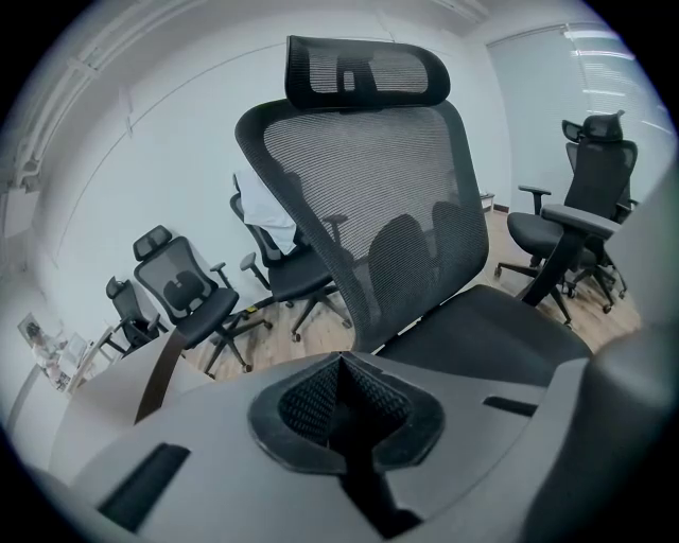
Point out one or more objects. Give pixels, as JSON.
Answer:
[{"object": "mesh backrest", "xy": [371, 202]}, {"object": "dark seat", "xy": [499, 329]}]

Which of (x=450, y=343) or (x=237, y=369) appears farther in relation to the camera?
(x=237, y=369)

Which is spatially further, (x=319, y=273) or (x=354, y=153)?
(x=319, y=273)

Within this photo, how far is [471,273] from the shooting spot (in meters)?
0.37

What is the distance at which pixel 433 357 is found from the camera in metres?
0.32

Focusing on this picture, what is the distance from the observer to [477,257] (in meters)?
0.35

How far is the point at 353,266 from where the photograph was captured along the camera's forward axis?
0.26 m

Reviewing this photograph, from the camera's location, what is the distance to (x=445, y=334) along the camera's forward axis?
1.194 feet

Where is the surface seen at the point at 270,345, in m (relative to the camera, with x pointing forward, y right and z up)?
(1.092, -0.520, -0.529)

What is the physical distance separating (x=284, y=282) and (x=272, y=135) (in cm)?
76.0

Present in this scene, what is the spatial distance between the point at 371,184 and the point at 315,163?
0.313ft

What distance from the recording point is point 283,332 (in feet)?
3.79

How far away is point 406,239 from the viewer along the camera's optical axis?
0.28 m

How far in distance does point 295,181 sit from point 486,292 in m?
0.60

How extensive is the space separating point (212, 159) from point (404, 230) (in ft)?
4.62

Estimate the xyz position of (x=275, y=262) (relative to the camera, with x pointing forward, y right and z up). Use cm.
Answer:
(114.6, -47.8, 8.9)

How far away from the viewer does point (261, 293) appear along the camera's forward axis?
4.711 feet

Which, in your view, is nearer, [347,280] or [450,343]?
[347,280]
